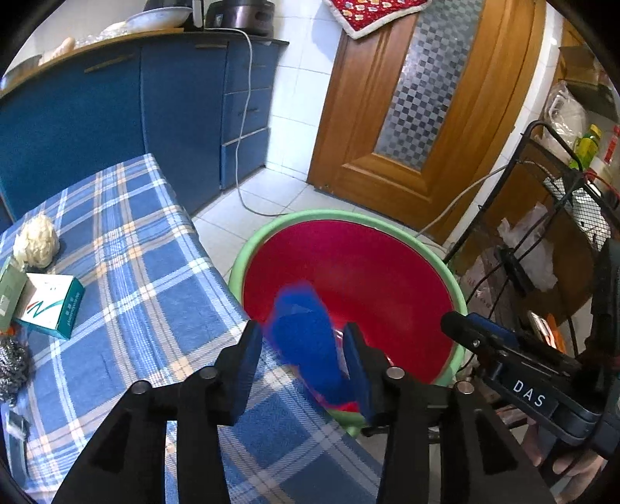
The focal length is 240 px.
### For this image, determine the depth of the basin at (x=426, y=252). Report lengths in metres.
Somewhere near 0.271 m.

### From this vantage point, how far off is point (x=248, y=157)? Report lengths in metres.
1.146 m, roughly.

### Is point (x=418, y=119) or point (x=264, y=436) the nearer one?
Closer: point (x=264, y=436)

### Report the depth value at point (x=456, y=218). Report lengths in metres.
It's about 1.080 m away.

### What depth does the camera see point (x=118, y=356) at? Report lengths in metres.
Roughly 0.118 m from the viewpoint.

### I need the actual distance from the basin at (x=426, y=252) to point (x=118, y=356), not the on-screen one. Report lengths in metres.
Best guess: 0.328 m.

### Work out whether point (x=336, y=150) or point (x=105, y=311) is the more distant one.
Point (x=336, y=150), I'd say.

